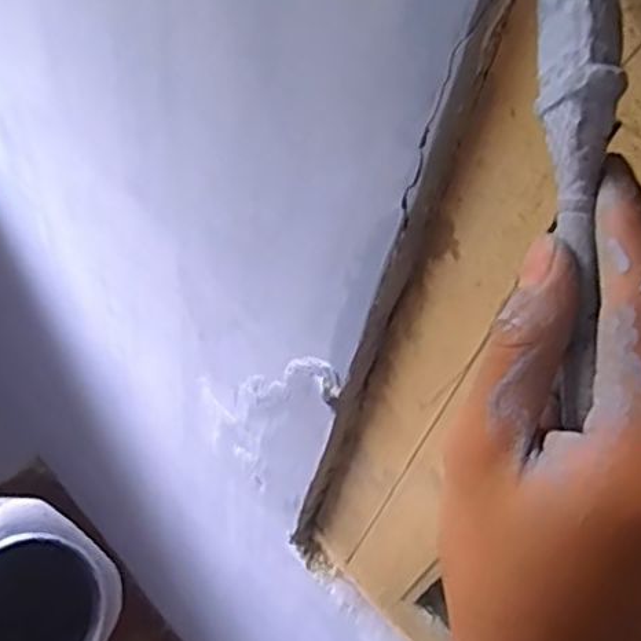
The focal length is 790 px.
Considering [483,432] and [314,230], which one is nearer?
[483,432]

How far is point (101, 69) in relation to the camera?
533mm

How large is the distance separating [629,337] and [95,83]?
463 millimetres

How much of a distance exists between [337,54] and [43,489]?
2050 millimetres

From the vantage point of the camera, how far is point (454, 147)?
34.3 centimetres

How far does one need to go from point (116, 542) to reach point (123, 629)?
0.664 feet

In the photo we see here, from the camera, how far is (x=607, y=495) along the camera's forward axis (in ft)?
0.642

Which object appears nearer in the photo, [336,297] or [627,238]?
[627,238]

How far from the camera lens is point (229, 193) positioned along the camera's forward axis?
48.6 centimetres

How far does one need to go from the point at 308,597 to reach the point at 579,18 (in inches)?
31.95

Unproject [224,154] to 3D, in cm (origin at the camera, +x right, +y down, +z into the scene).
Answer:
(-5.7, -9.8, 46.1)

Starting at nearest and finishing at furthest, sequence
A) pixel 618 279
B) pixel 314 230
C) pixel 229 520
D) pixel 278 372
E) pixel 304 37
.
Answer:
1. pixel 618 279
2. pixel 304 37
3. pixel 314 230
4. pixel 278 372
5. pixel 229 520

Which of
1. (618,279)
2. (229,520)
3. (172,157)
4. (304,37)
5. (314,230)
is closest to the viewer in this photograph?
(618,279)

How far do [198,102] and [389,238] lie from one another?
151 millimetres

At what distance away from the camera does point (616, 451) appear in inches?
7.65

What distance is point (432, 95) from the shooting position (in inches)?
12.19

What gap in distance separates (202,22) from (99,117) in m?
0.207

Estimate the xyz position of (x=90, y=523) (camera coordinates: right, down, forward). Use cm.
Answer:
(-60.3, 52.7, 207.1)

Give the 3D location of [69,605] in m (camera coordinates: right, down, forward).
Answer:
(-0.148, 0.167, 0.468)

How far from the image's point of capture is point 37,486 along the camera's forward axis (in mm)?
2124

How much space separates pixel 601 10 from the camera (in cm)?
19.9

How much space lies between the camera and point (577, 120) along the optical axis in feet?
0.685

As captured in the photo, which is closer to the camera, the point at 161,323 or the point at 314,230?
the point at 314,230
